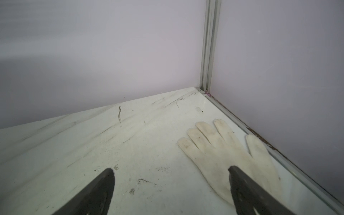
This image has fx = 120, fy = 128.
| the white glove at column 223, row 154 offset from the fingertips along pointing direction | 10 cm |
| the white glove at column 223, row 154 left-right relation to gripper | Right |
